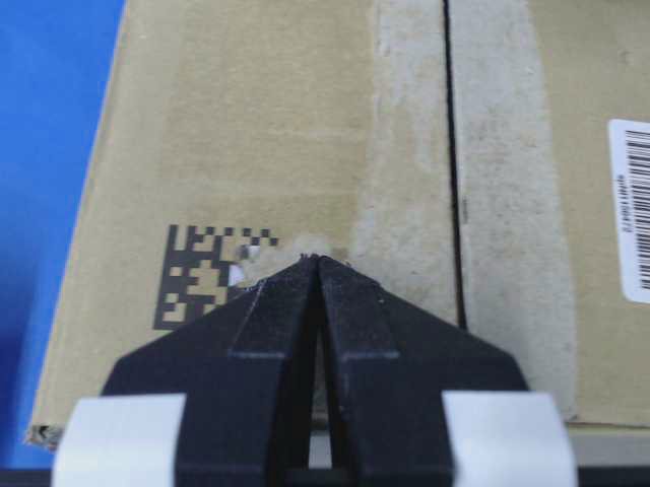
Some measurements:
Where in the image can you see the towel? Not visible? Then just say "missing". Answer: missing
Now find how far pixel (x=502, y=253) is from pixel (x=480, y=377). Answer in mm. Just the number. Answer: 104
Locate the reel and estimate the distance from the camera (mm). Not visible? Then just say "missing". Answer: missing
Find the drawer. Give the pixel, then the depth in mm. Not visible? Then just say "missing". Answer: missing
Where in the image do you see the QR code, and how far from the camera (in mm)? Not visible? Then just say "missing". Answer: (x=204, y=275), 182 mm
Say the depth of pixel (x=614, y=406). Answer in mm. Just the number. Answer: 169
